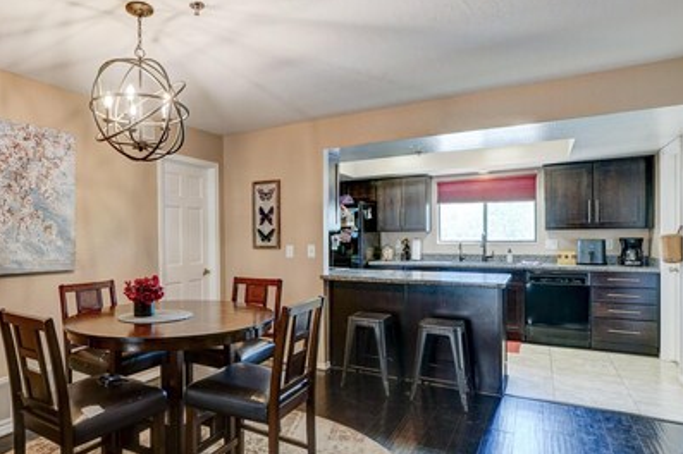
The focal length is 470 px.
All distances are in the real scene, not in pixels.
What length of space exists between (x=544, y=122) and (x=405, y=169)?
3.05 m

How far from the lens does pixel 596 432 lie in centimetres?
332

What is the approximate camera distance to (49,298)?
3011 millimetres

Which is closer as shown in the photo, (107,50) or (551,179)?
(107,50)

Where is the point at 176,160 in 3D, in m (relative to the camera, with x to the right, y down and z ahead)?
(-1.63, -0.65, 4.34)

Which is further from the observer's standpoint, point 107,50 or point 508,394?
point 508,394

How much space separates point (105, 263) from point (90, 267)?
0.49ft

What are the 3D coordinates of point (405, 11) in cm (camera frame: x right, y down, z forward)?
(29, -109, 250)

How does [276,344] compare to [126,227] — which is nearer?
[276,344]

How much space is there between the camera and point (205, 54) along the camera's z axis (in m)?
2.83

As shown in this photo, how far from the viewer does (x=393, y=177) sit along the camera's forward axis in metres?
7.17

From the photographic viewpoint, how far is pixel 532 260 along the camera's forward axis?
6608mm

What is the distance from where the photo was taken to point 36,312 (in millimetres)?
2951

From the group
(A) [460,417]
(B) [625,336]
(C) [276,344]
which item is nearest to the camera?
(C) [276,344]

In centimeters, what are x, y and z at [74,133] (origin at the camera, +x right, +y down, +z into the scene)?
(-205, -72, 328)

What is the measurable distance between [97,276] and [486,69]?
127 inches

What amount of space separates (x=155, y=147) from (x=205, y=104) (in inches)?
68.2

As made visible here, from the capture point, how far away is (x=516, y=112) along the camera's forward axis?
3.84m

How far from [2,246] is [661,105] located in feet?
14.6

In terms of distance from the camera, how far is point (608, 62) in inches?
137

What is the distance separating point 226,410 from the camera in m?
1.94

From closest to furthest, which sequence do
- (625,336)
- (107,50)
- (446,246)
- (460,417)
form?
1. (107,50)
2. (460,417)
3. (625,336)
4. (446,246)

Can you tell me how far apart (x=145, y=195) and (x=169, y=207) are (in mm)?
389
